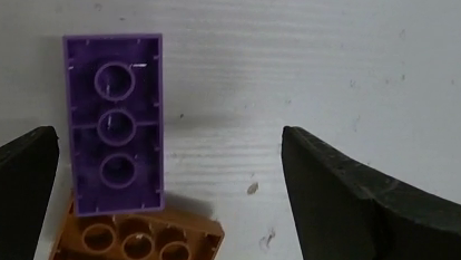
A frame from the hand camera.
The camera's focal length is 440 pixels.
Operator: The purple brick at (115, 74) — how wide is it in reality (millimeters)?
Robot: approx. 31 millimeters
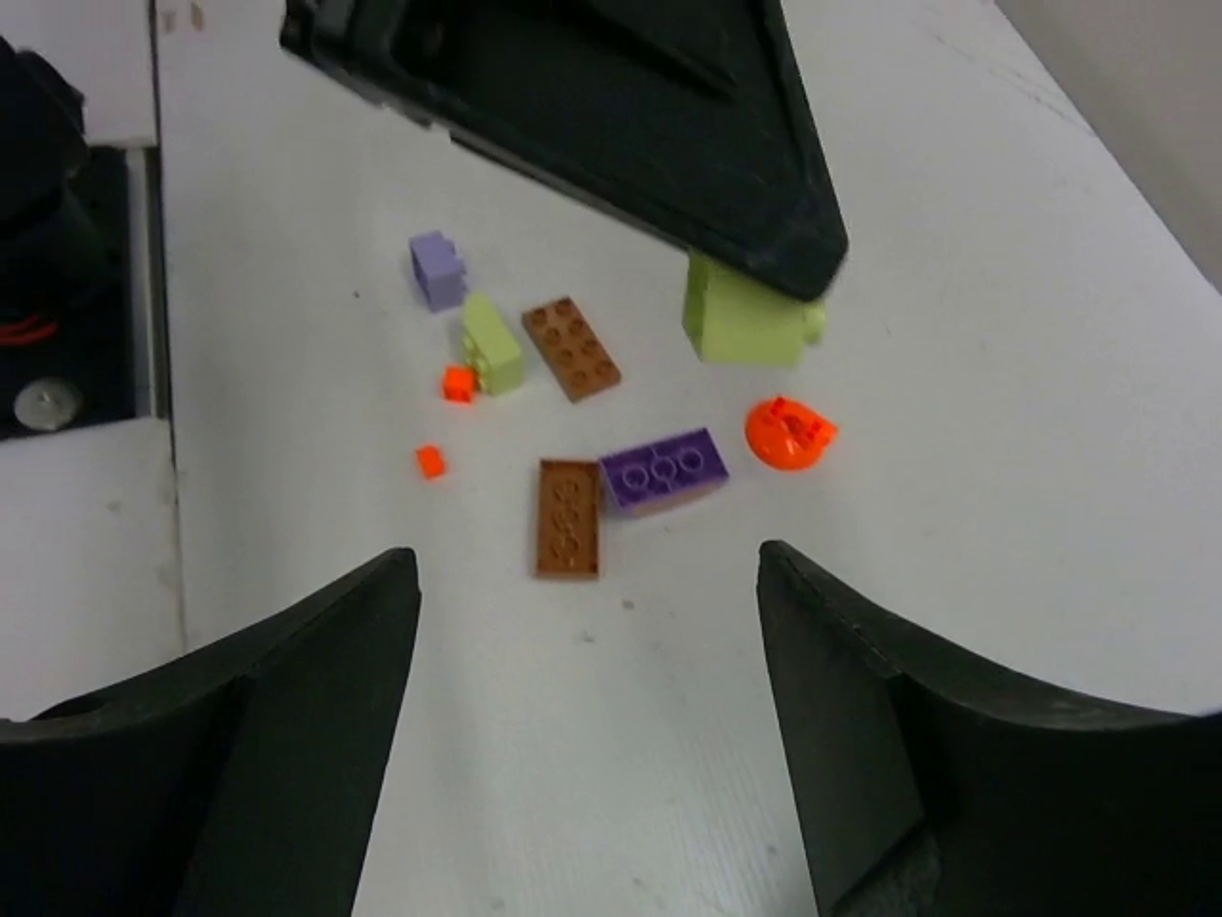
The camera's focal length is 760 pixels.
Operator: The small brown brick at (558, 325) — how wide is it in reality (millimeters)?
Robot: approx. 31 millimeters
